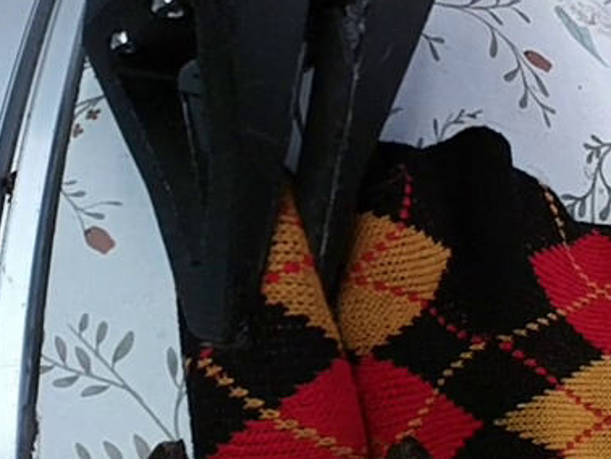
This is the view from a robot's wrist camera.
Compared with the spot at <345, 92>, is the spot at <600, 298> closer to the camera? Yes or no? -> No
If I'm looking through this camera, how far away is the spot at <495, 185>? -> 5.0 inches
Is distance camera to the spot at <123, 388> smaller than 2.1 inches? Yes or no? -> No
Which is farther out, the spot at <430, 372> or the spot at <409, 152>? -> The spot at <409, 152>
So how far away from us is the spot at <83, 288> in this picture? -> 5.0 inches
how far the spot at <409, 152> from the spot at <345, 92> -> 1.7 inches
